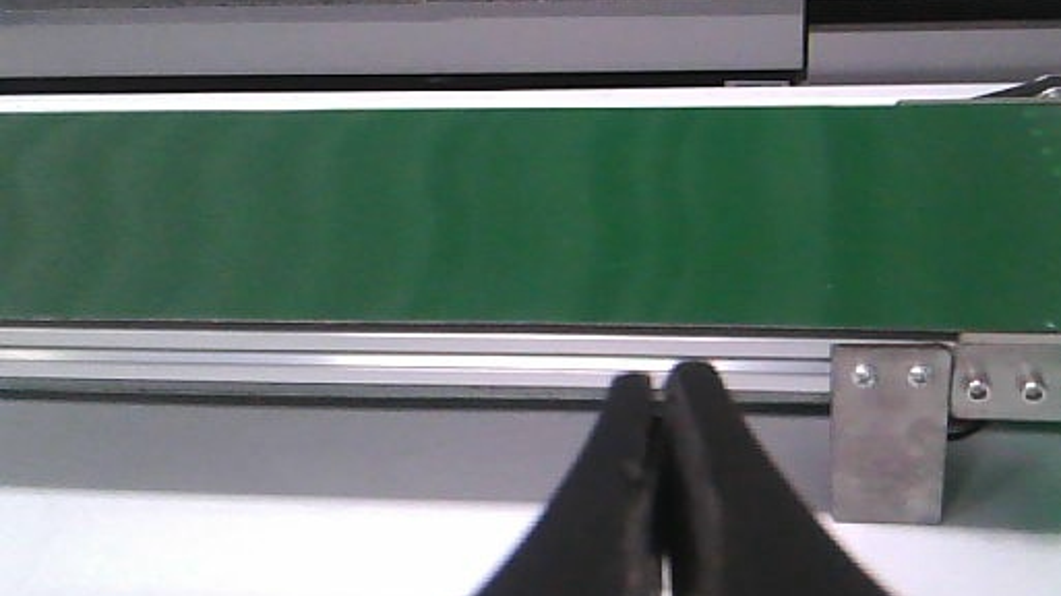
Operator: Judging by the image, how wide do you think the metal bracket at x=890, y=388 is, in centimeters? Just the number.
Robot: 3.3
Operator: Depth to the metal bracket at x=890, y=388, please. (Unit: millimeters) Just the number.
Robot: 298
